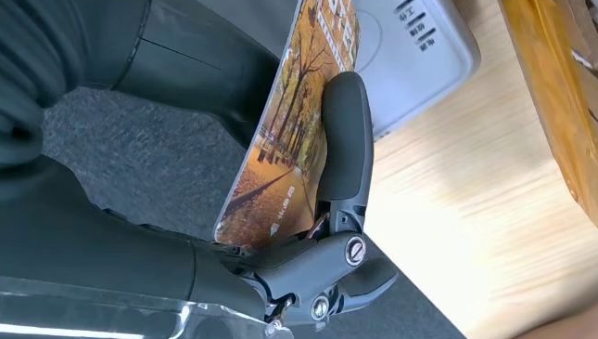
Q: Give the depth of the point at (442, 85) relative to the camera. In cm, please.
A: 18.0 cm, roughly.
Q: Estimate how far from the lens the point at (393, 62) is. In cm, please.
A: The camera is 17.3 cm from the point at (393, 62).
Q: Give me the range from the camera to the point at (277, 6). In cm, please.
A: About 16.5 cm.
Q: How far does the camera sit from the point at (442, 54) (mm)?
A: Roughly 171 mm from the viewpoint.
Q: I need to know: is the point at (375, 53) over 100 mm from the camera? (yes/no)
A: yes
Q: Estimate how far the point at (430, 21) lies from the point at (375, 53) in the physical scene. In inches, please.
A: I'd say 1.0 in.
